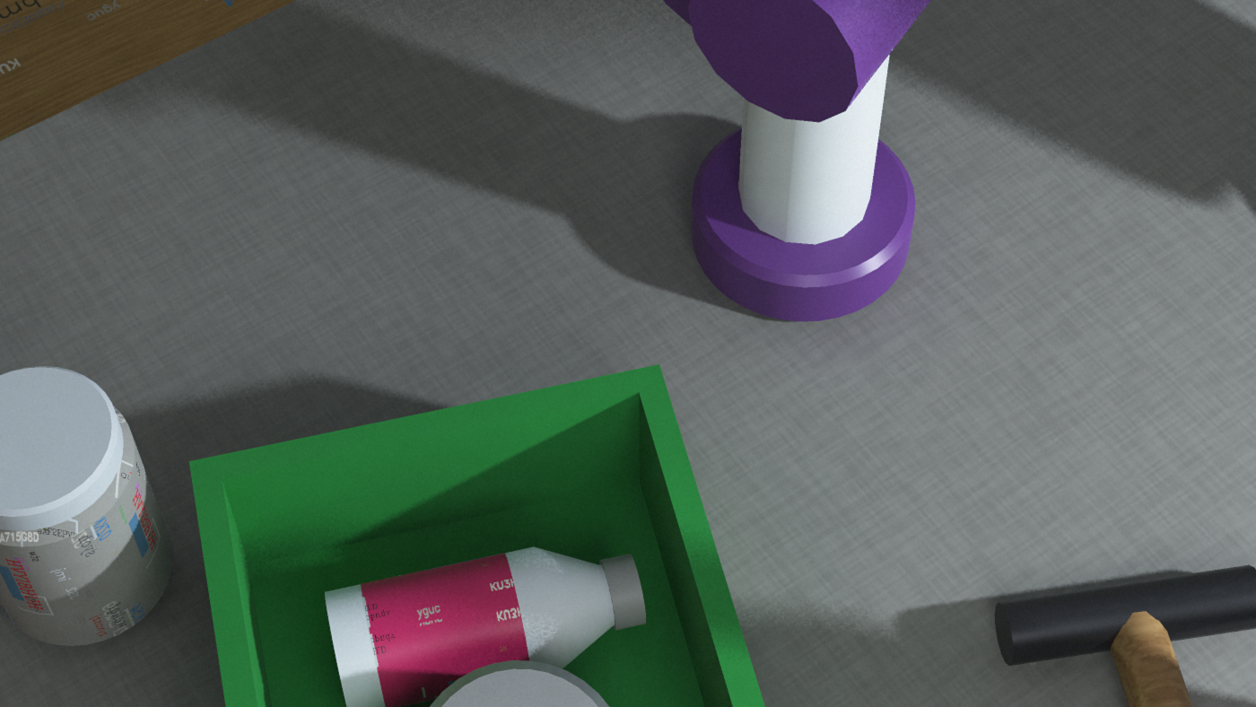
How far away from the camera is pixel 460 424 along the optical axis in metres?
0.884

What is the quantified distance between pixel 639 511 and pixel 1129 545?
0.216 metres

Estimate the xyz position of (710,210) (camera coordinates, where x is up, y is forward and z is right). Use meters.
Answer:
(0.067, 1.000, 0.039)

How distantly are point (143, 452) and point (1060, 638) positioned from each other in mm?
416

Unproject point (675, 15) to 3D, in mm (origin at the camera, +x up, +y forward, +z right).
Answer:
(178, 1120, 25)

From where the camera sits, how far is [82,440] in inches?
33.01

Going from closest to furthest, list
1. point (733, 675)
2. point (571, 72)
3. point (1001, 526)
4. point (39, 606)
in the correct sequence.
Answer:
point (733, 675) → point (39, 606) → point (1001, 526) → point (571, 72)

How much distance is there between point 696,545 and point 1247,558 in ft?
0.844

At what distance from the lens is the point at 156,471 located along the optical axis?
96.0cm

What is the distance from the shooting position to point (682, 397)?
38.64 inches

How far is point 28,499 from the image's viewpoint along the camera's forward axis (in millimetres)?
823

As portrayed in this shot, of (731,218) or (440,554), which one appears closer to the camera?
(440,554)

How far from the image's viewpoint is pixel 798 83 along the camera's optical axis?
2.880ft

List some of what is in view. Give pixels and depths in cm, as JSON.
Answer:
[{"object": "bottle", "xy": [475, 621], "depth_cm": 85.6}]

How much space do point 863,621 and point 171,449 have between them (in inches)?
12.67

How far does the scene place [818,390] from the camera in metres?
0.983

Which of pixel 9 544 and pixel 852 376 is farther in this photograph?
pixel 852 376

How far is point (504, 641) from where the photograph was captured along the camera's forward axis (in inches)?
33.78
